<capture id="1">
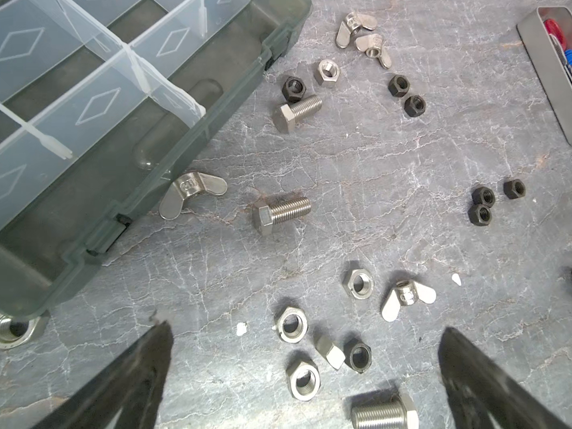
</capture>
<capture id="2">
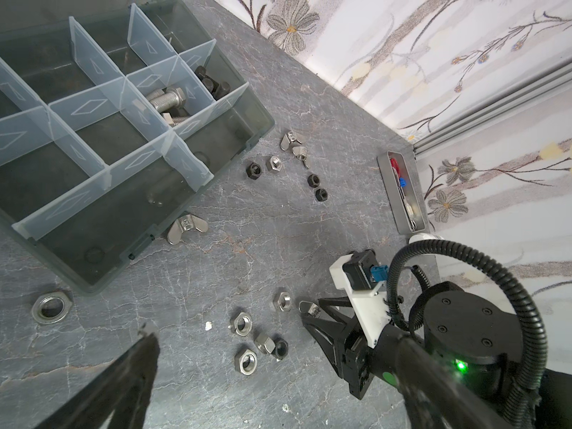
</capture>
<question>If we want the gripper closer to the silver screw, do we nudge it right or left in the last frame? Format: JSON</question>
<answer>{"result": "left"}</answer>
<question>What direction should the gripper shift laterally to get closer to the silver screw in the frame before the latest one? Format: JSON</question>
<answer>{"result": "right"}</answer>
